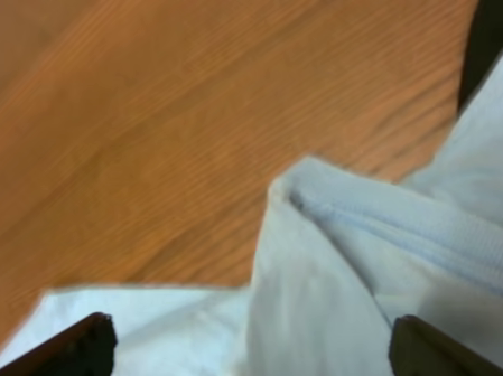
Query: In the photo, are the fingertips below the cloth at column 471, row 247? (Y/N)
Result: Y
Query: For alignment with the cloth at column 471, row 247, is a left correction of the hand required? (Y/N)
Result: N
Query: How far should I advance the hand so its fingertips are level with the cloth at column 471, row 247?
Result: 2.3 inches
